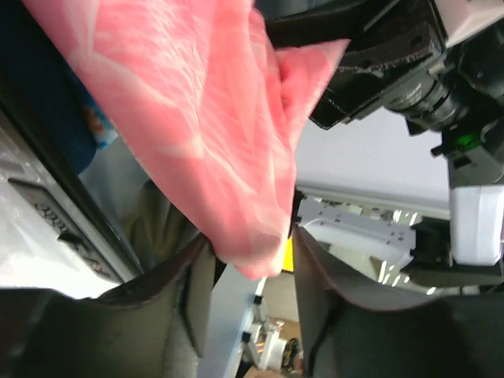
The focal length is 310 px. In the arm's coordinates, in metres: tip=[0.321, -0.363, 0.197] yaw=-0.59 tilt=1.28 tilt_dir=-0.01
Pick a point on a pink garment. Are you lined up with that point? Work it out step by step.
Pink garment: pixel (209, 106)
Going straight down, the gripper lands at: (12, 191)
Offset right in the picture ≈ -0.006 m, after correcting for the viewing angle (in raw pixels, the point is right of the landing spot)
Offset up in the picture ≈ 0.057 m
Picture right, in the arm's axes = (cos(yaw), sin(yaw)) = (cos(-0.59), sin(-0.59)) = (0.831, -0.556)
Picture up, in the arm's axes = (-sin(yaw), cos(yaw)) = (0.556, 0.831)
Move = offset right · picture right + offset up · picture up = -0.006 · (0.831, -0.556) + 0.057 · (0.556, 0.831) = (0.027, 0.051) m
Target = tip + move = (0.321, -0.363) + (0.027, 0.051) = (0.348, -0.312) m
Distance to move = √(0.027² + 0.051²) = 0.058 m
Lined up (within 0.02 m)? 0.058 ≥ 0.02, so no
